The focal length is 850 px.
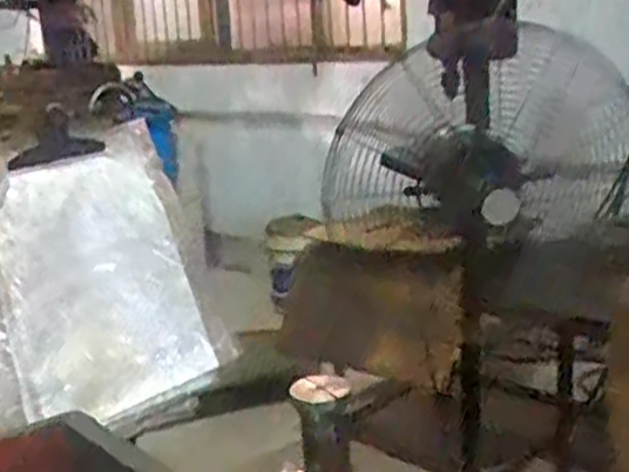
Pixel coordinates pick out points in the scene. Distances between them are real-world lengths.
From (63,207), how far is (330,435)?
0.387m

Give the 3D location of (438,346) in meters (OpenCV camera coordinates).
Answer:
(0.266, 0.239, 1.836)

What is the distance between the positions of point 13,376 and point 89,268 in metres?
0.133

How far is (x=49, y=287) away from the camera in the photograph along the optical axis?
0.853 metres

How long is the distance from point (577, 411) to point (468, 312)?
0.849m

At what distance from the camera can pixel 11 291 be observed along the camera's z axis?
0.833 m

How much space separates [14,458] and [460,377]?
4.331 feet

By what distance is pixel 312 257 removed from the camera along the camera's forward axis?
7.436 ft

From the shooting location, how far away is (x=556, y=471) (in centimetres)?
250.9

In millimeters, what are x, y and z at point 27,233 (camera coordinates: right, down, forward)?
(-292, -3, 859)

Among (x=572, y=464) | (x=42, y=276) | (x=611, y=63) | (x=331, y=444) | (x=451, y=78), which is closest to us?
(x=42, y=276)

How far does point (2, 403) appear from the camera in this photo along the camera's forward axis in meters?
0.829

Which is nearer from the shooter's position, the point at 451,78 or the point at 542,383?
the point at 451,78

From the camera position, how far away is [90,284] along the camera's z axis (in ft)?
2.906

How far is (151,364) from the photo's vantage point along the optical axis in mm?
923

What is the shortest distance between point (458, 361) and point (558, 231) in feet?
1.587

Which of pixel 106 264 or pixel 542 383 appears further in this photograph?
pixel 542 383

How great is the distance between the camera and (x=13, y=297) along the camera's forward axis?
0.835m

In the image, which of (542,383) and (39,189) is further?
(542,383)

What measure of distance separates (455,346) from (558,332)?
30.5cm

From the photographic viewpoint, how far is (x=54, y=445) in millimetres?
781

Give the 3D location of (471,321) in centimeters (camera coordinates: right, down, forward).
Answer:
(32.1, 17.5, 175.2)

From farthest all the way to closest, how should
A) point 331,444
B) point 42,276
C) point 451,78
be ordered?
1. point 451,78
2. point 331,444
3. point 42,276
